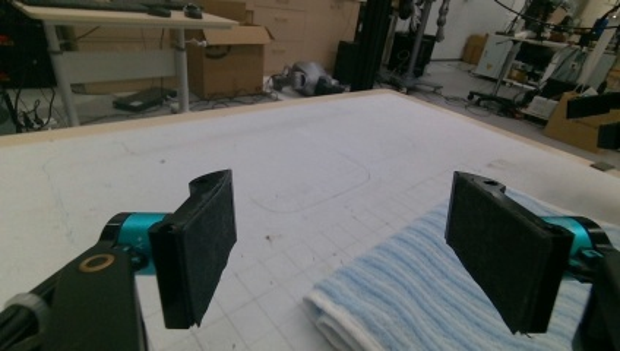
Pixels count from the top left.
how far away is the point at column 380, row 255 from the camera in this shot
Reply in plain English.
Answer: I'd estimate 0.24 m.
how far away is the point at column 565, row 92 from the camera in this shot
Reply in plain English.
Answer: I'd estimate 2.59 m.
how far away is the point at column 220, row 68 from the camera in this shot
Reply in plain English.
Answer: I'd estimate 2.18 m.
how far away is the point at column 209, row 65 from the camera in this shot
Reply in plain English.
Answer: I'd estimate 2.12 m.
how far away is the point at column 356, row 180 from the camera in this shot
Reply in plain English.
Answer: I'd estimate 0.34 m.
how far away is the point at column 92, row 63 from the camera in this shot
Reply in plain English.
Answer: I'd estimate 1.54 m.
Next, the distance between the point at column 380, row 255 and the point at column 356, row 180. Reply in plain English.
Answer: 0.12 m or so.
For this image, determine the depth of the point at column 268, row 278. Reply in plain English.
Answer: Roughly 0.21 m from the viewpoint.
